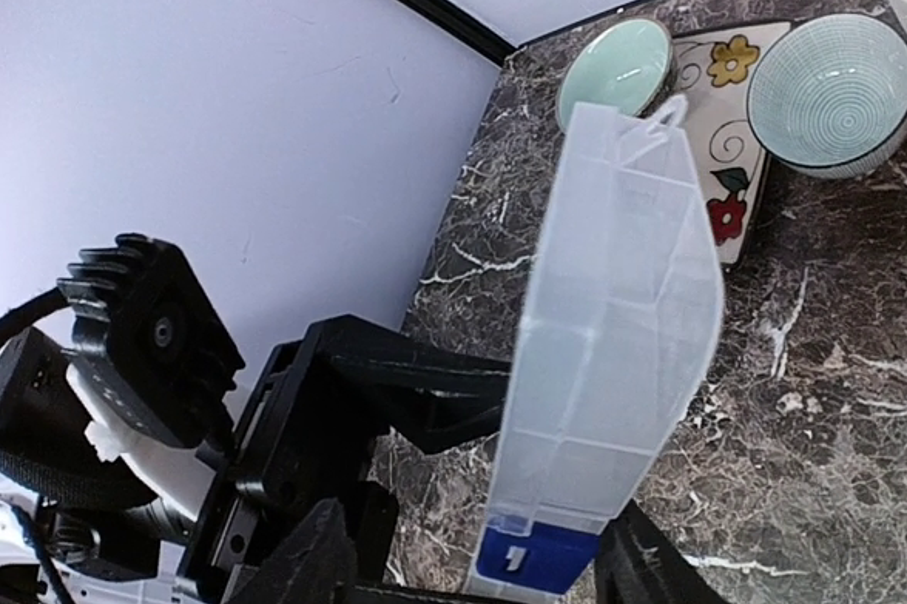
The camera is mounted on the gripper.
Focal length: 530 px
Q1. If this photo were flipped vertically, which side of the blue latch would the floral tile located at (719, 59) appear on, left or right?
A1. right

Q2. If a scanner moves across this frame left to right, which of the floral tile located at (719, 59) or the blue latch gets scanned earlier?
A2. the blue latch

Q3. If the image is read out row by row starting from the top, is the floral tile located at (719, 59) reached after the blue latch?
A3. no

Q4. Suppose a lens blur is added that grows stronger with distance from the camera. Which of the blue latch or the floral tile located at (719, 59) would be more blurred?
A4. the floral tile

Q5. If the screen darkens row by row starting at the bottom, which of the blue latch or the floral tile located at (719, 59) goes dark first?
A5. the blue latch

